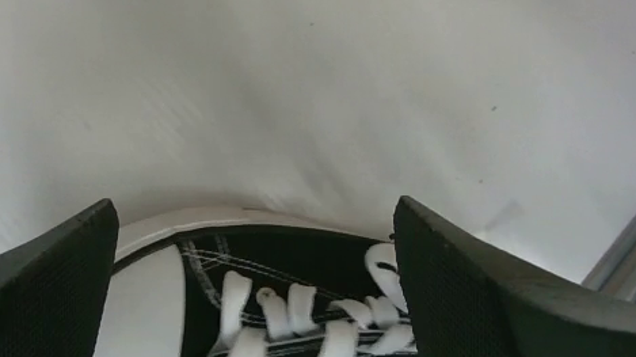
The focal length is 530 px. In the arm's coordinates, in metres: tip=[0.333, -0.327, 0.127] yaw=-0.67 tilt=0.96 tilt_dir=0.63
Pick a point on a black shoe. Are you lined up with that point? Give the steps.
Black shoe: pixel (236, 307)
Going straight down, the gripper lands at: (170, 189)
Offset right in the image ≈ 0.019 m
Offset up in the image ≈ -0.047 m
Image right, in the arm's axes = (cos(yaw), sin(yaw)) = (cos(-0.67), sin(-0.67)) = (0.784, -0.621)
Image up, in the arm's axes = (-sin(yaw), cos(yaw)) = (0.621, 0.784)
Move = offset right · image right + offset up · image up = 0.019 · (0.784, -0.621) + (-0.047) · (0.621, 0.784) = (-0.014, -0.049) m
Goal = tip + move = (0.333, -0.327) + (-0.014, -0.049) = (0.319, -0.376) m
Distance to move = √((-0.014)² + (-0.049)²) = 0.051 m
Lined up (within 0.02 m)? 0.051 ≥ 0.02, so no
